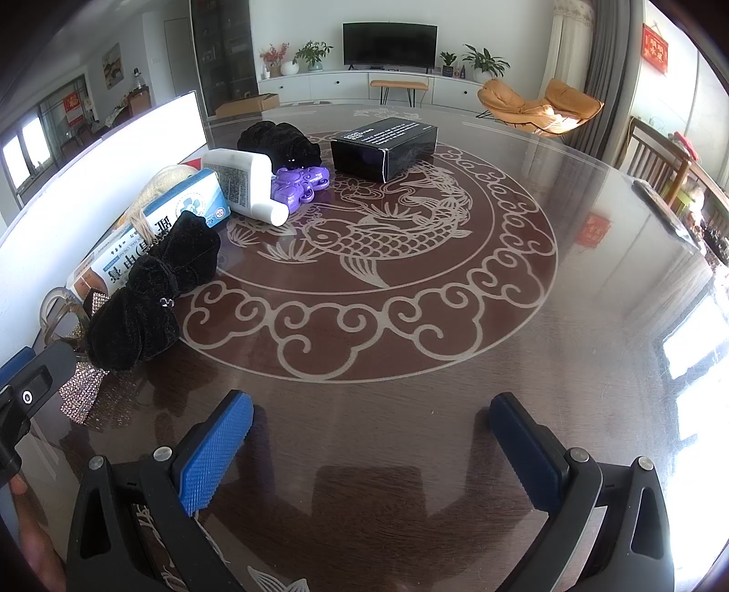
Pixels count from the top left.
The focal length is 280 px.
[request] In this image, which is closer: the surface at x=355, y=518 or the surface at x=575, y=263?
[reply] The surface at x=355, y=518.
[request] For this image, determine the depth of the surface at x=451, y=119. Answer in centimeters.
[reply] ~38 cm.
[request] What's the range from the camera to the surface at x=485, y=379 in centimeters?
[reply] ~12 cm.
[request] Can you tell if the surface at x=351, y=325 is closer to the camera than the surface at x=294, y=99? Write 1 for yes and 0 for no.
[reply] 1
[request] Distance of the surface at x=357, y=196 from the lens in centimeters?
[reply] ~21 cm.
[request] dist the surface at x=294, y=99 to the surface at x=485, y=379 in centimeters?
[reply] ~319 cm.
